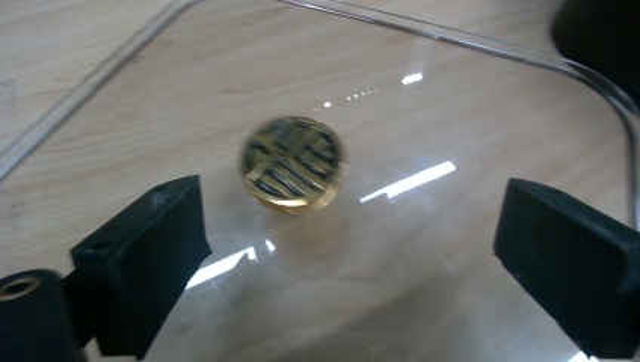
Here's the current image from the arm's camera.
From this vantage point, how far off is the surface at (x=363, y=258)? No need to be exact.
The surface at (x=363, y=258) sits about 12 cm away.
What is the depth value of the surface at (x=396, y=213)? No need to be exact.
I'd estimate 13 cm.
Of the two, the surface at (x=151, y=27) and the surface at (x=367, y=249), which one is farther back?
The surface at (x=151, y=27), it's more distant.
